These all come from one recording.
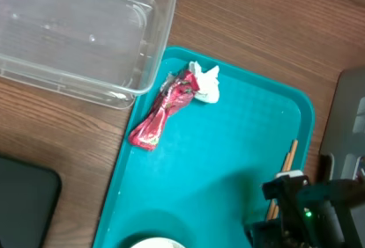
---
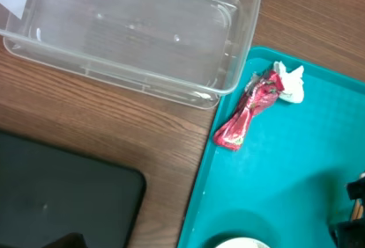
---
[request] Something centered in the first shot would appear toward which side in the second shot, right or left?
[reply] right
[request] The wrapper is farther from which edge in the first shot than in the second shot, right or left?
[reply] right
